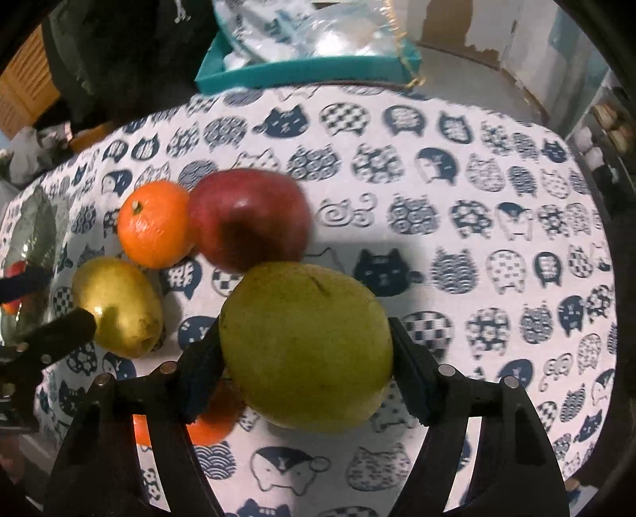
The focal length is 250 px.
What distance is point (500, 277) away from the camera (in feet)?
0.47

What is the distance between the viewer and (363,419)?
0.263 ft

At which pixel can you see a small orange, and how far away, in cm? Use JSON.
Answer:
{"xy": [207, 422], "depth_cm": 10.0}

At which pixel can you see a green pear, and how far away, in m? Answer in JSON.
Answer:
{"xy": [306, 344], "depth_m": 0.072}

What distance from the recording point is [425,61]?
1.193 ft

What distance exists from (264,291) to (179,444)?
57 mm

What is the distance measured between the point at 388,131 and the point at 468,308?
15.3cm

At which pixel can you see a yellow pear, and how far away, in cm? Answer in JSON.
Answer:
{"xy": [117, 306], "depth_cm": 10.9}

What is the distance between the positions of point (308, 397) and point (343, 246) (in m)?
0.11

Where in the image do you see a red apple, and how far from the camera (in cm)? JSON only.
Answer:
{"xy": [249, 219], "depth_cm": 11.1}

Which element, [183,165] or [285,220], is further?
[183,165]

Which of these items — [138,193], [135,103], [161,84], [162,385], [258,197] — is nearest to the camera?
[162,385]

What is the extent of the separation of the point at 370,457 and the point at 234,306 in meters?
0.13

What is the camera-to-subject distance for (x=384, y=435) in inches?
4.62

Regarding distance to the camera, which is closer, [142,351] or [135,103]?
[142,351]

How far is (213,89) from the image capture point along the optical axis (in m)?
0.29

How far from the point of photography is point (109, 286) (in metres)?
0.11

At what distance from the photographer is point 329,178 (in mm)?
180

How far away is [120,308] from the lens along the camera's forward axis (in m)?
0.11

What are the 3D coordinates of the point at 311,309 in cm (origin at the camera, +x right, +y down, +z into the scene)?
(0.1, 1.7, 7.7)

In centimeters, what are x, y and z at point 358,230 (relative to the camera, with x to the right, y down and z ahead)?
(3.6, -1.9, 16.9)
